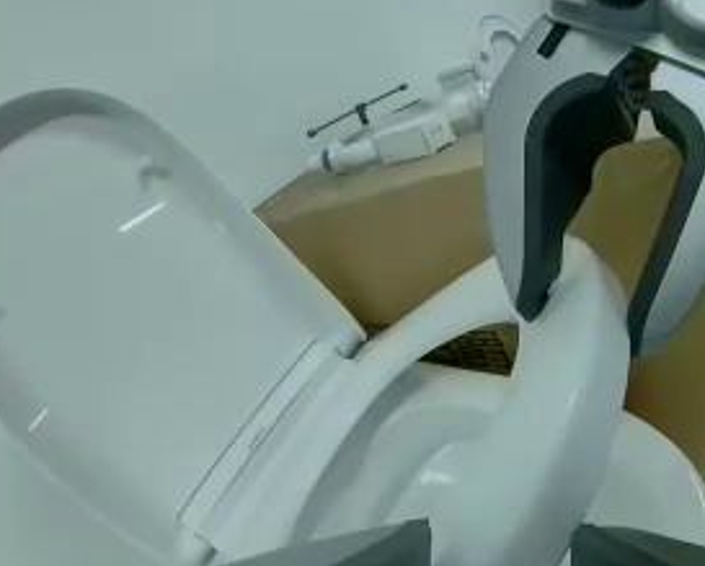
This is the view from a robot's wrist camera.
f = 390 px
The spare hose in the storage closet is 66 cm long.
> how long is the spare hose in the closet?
66 cm
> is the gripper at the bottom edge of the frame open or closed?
It's open, with a gap between its two fingertips.
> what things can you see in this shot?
A white toilet with its lid and seat, a brown boxy surface behind it, some white plastic fittings with a thin dark rod, and parts of grippers.
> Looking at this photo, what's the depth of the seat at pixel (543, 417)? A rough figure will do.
10 cm
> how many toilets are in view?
There is one toilet.
